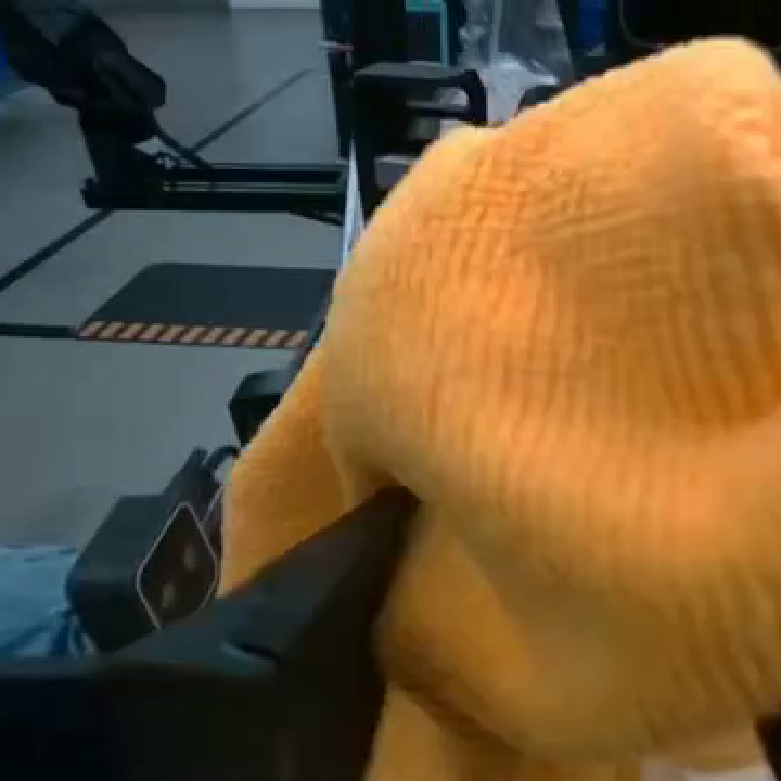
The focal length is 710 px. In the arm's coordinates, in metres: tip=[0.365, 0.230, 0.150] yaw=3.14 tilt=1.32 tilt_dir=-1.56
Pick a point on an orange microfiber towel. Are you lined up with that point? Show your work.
Orange microfiber towel: pixel (764, 402)
Spot straight below the gripper: (564, 514)
Gap right in the image ≈ 0.018 m
Gap up in the image ≈ -0.026 m (measured parallel to the ground, though from here the point appears above the landing spot)
Image right, in the arm's axes = (cos(yaw), sin(yaw)) = (cos(3.14), sin(3.14)) = (-1.000, 0.002)
Image up, in the arm's axes = (-sin(yaw), cos(yaw)) = (-0.002, -1.000)
Move = gap right × image right + gap up × image up = 0.018 × (-1.000, 0.002) + (-0.026) × (-0.002, -1.000) = (-0.018, 0.026) m
Target = tip + move = (0.365, 0.230) + (-0.018, 0.026) = (0.347, 0.256) m
Distance to move = √((-0.018)² + 0.026²) = 0.032 m
Lined up (within 0.02 m)? 0.032 ≥ 0.02, so no
